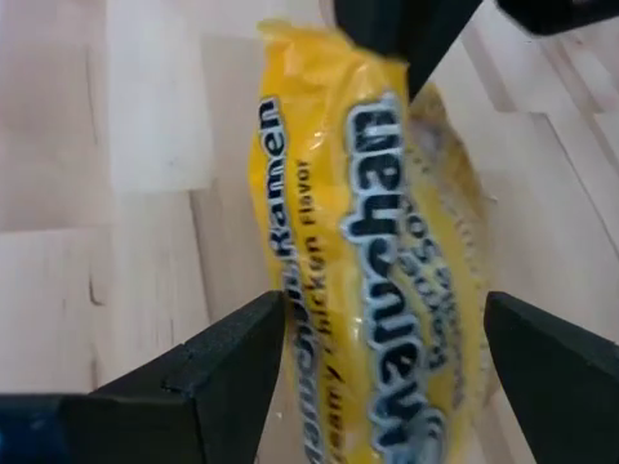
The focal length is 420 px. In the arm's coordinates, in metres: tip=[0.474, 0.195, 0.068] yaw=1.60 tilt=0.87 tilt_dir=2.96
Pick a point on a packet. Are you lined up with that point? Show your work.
Packet: at (369, 210)
Going straight down, the gripper lands at: (387, 308)
Gap right in the picture ≈ -0.011 m
Gap up in the picture ≈ 0.015 m
Picture right, in the arm's axes = (cos(yaw), sin(yaw)) = (cos(1.60), sin(1.60)) = (-0.029, 1.000)
Picture up, in the arm's axes = (-sin(yaw), cos(yaw)) = (-1.000, -0.029)
Move = gap right * picture right + gap up * picture up = -0.011 * (-0.029, 1.000) + 0.015 * (-1.000, -0.029) = (-0.015, -0.011) m
New position = tip + move = (0.474, 0.195) + (-0.015, -0.011) = (0.459, 0.184) m
Length of the move = sqrt((-0.015)^2 + (-0.011)^2) = 0.019 m
Lined up (within 0.02 m)? 0.019 < 0.02, so yes
